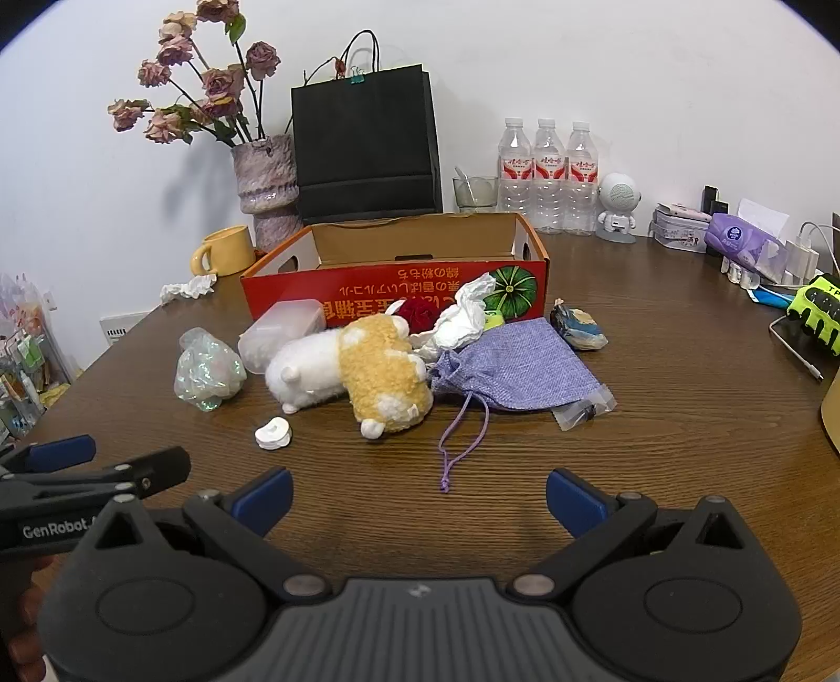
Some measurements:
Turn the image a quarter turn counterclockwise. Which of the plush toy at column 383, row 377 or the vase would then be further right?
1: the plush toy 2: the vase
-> 1: the plush toy
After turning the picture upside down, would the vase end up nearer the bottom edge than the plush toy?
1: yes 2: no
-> 1: yes
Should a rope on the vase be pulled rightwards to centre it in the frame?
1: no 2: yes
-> 2: yes
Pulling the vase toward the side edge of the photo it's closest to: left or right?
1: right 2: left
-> 2: left
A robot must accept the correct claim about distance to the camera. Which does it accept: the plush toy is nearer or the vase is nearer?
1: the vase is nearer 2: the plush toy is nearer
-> 2: the plush toy is nearer
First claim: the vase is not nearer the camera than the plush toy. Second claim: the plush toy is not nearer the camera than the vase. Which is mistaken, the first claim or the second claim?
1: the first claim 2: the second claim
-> 2: the second claim
